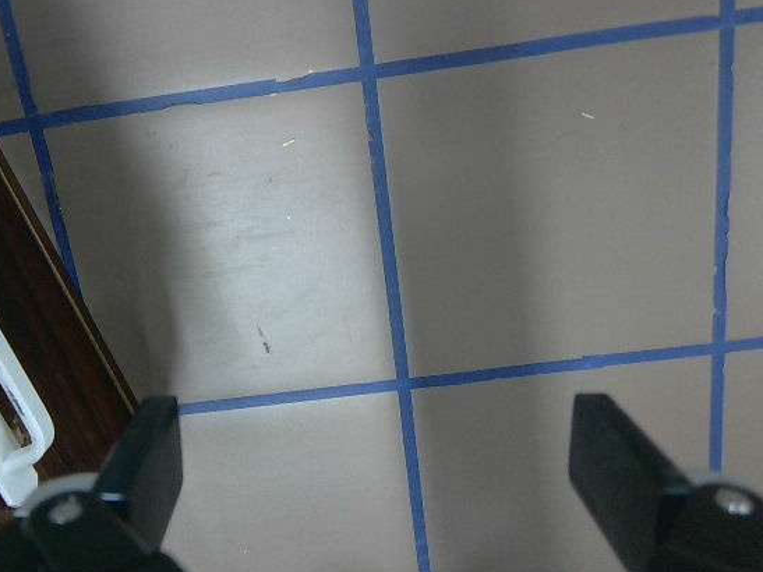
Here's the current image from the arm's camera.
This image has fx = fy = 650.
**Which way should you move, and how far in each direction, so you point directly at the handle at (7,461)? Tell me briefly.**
I'd say 18.1 cm left and 10.6 cm down.

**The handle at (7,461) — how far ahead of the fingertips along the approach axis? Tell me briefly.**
The handle at (7,461) is 15.6 cm ahead.

